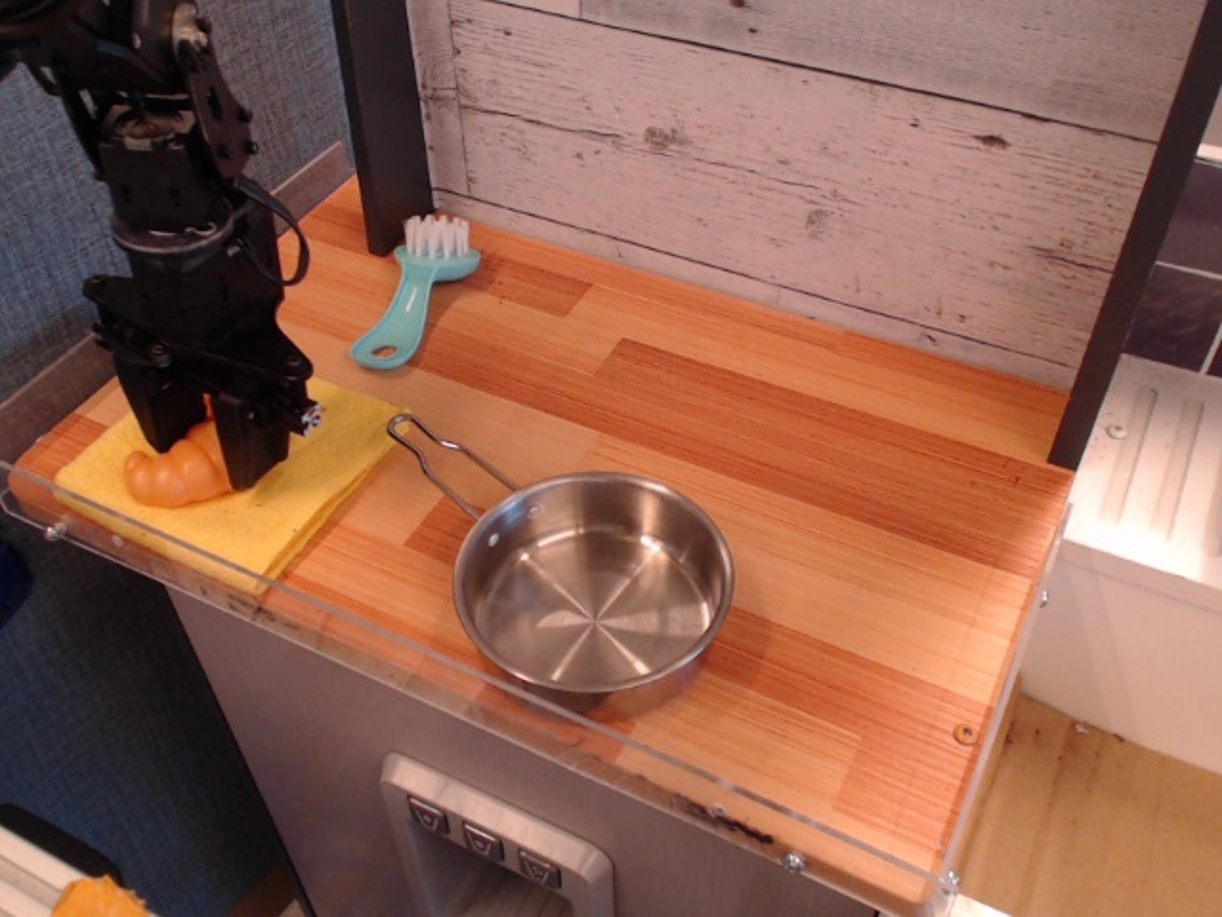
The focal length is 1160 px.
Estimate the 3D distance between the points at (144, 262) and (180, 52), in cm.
8.3
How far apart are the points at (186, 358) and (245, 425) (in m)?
0.04
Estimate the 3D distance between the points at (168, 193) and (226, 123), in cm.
3.0
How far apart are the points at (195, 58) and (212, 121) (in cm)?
2.3
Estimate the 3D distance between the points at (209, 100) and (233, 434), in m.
0.12
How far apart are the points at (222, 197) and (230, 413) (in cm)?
7.7
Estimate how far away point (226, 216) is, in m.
0.40
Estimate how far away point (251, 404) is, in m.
0.42
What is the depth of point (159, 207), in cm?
38.2
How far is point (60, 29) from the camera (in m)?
0.30
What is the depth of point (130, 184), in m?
0.38
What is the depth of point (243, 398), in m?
0.42
